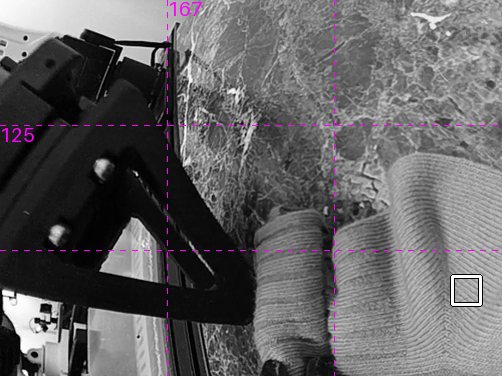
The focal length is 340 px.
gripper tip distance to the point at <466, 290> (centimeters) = 5.5
